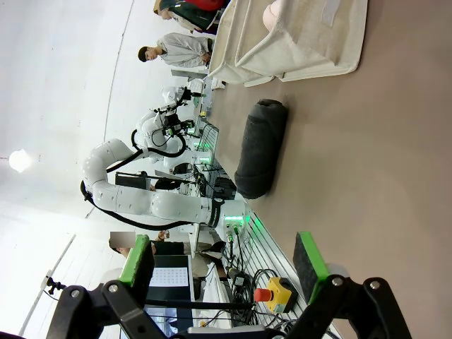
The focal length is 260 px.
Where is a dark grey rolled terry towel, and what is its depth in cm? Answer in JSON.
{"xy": [260, 147], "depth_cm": 50.6}
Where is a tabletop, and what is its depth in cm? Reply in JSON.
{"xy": [367, 177], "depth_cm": 27.7}
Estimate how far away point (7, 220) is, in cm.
303.0
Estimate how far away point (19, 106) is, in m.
3.372
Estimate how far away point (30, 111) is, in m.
3.458
